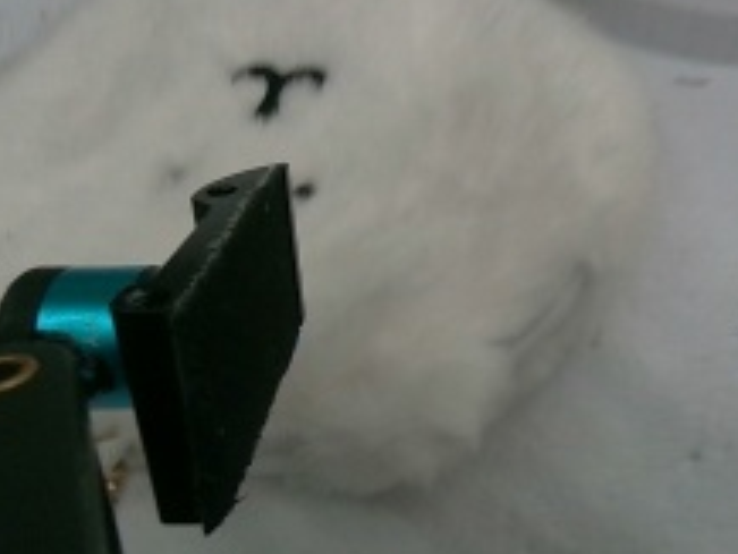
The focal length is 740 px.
> Given the surface at [437, 521] and the surface at [681, 175], return the one farther from the camera. Answer in JSON.
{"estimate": "surface at [681, 175]"}
> From the camera's point of view, is the surface at [90, 246] or the surface at [168, 300] farther away? Answer in JSON.
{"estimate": "surface at [90, 246]"}
> Need depth of the surface at [73, 239] from the camera. [centimetres] Roughly is fine. Answer in JSON.
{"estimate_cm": 14}
> What's the range from the camera to the surface at [382, 66]? [centimetres] Roughly is fine. Answer in JSON.
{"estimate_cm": 15}
> Q: distance between the surface at [90, 246] and the surface at [382, 66]? [centimetres] Roughly is fine. Answer in JSON.
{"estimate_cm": 7}
